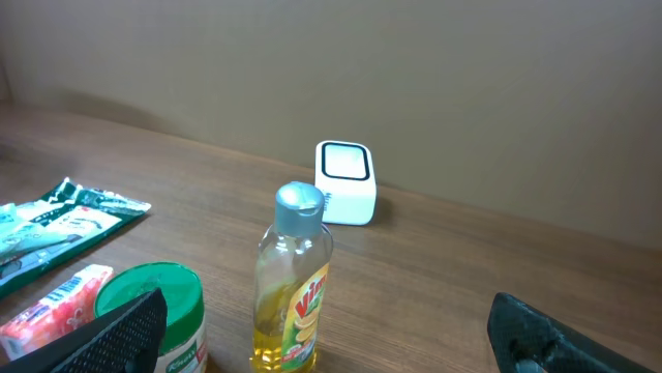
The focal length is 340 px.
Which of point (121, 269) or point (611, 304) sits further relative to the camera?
point (611, 304)

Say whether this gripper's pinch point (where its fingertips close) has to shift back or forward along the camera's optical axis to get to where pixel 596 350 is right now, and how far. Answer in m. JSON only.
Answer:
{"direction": "back", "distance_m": 0.032}

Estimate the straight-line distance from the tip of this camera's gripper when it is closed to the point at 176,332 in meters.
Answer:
0.158

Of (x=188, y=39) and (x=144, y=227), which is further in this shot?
(x=188, y=39)

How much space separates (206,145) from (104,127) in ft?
0.774

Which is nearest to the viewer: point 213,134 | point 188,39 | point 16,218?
point 16,218

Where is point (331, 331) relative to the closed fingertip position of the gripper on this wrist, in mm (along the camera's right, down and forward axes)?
(4, 103, 224)

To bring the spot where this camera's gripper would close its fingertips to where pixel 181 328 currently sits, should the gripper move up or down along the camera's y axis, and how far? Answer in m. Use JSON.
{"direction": "down", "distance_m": 0.056}

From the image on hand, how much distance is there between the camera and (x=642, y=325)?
0.379 metres

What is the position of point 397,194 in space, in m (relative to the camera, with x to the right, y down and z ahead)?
(0.126, 0.016, 0.608)

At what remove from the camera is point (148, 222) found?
438mm

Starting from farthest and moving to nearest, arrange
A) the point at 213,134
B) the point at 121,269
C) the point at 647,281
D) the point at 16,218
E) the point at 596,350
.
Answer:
1. the point at 213,134
2. the point at 647,281
3. the point at 16,218
4. the point at 121,269
5. the point at 596,350

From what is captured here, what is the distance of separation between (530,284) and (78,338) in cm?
47.9

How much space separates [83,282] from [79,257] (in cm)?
13.1

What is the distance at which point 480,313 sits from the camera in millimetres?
366

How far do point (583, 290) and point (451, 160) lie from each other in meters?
0.262

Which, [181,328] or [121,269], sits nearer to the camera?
[181,328]

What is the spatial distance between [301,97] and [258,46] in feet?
0.390

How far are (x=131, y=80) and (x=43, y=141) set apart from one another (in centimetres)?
20.3

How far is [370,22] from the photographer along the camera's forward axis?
529 mm

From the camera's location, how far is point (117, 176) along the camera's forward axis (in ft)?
1.769

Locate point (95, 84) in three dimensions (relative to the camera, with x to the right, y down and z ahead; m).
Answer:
(-0.521, -0.227, 0.746)

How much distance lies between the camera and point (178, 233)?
0.423 meters

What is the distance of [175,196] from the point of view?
1.666 ft

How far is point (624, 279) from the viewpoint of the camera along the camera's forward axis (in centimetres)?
45.8

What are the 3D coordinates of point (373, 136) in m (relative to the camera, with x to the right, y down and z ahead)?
(0.083, -0.089, 0.604)

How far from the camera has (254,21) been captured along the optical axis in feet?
1.913
